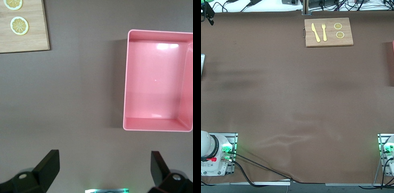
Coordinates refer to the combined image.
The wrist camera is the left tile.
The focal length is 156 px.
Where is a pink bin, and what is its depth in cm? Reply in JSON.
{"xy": [191, 80], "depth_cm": 54.3}
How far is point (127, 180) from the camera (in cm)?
68.8
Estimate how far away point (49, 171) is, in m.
0.127
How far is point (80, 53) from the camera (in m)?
0.568
